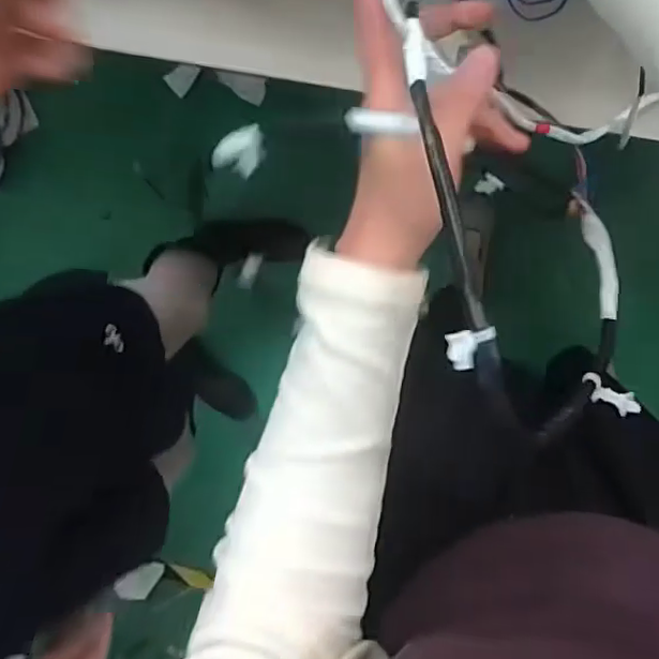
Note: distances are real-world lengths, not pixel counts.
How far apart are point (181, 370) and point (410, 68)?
822mm

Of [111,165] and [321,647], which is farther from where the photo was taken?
[111,165]

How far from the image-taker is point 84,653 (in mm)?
738

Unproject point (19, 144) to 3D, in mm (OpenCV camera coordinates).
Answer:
(-773, -471, 1545)

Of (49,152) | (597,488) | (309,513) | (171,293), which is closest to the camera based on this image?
(309,513)

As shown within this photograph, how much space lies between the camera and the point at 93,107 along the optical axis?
1537 mm

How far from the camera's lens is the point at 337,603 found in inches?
14.59

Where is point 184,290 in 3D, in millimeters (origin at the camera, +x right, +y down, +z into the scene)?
(-212, -63, 932)

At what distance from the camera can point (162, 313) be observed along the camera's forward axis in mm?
879

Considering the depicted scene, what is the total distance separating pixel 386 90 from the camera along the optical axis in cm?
28.9

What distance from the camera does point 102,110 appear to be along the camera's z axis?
1548 mm

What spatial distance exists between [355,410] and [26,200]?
52.64 inches

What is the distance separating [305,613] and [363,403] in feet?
0.360

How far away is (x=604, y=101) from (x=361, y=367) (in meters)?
0.262

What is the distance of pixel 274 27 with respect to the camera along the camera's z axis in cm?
62.0

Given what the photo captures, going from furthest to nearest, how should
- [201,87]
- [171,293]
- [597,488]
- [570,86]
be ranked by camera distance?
[201,87] → [171,293] → [597,488] → [570,86]

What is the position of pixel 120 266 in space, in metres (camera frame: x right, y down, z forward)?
(-0.527, -0.171, 1.601)

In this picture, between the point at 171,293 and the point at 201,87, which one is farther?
the point at 201,87

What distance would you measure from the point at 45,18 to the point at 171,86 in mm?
1242

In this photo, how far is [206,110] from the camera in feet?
4.598

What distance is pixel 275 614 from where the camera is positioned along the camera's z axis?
342 millimetres

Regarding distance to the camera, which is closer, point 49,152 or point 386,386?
point 386,386

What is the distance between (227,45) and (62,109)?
3.609 feet
